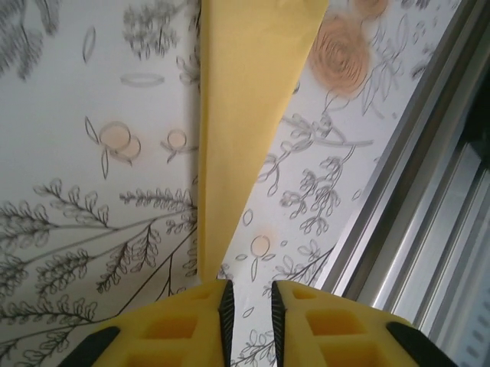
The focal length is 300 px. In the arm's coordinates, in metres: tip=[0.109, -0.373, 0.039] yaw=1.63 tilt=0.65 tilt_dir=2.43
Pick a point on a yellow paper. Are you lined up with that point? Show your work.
Yellow paper: at (256, 41)
Going straight down, the gripper lands at: (224, 272)
Gap right in the image ~ 0.014 m
Gap up in the image ~ 0.091 m
Image right, in the arm's axes = (cos(yaw), sin(yaw)) = (cos(1.63), sin(1.63)) = (-0.059, 0.998)
Image up, in the arm's axes = (-sin(yaw), cos(yaw)) = (-0.998, -0.059)
Move = gap right * image right + gap up * image up = 0.014 * (-0.059, 0.998) + 0.091 * (-0.998, -0.059) = (-0.092, 0.009) m
Target = tip + move = (0.109, -0.373) + (-0.092, 0.009) = (0.017, -0.364) m
Length of the move = sqrt((-0.092)**2 + 0.009**2) = 0.092 m
Lined up (within 0.02 m)? 0.092 >= 0.02, so no
